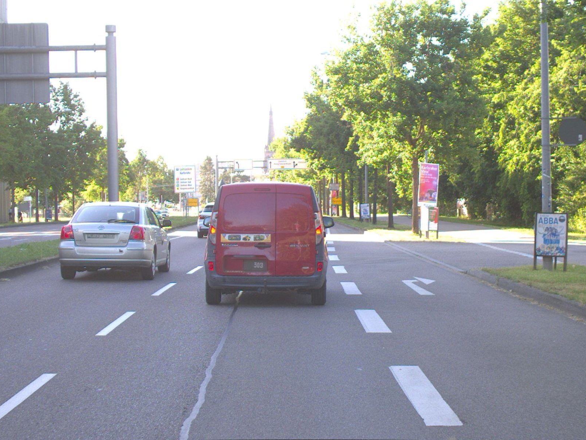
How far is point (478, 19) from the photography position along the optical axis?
4796 centimetres

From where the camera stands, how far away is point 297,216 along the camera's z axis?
674 inches

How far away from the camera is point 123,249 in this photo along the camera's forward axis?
22.1 meters

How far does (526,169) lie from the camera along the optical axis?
210 ft

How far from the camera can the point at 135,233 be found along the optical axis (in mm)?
22234

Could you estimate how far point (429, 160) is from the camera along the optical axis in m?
50.4

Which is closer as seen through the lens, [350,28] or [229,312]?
[229,312]

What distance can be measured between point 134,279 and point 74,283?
1604 mm

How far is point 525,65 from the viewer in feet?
211

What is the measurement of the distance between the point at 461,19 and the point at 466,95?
10.9 ft

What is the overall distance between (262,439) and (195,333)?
6.36 m

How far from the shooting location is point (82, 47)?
46.8m

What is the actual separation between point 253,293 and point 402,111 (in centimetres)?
3018

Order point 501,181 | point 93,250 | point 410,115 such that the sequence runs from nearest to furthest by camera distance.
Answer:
point 93,250, point 410,115, point 501,181

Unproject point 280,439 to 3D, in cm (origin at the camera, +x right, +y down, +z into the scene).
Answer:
(-8, 141, 811)

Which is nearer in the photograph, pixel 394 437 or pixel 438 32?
pixel 394 437

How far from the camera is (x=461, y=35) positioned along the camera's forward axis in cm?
4857

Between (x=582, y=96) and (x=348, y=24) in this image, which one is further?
(x=582, y=96)

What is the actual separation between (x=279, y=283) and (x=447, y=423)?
8.33 m

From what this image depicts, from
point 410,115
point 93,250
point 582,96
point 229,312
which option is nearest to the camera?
point 229,312

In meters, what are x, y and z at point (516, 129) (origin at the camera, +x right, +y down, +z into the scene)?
(11.08, -4.45, 62.08)

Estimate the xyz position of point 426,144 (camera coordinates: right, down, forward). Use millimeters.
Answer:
(5376, -3024, 50375)

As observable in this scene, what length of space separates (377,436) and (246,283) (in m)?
8.96
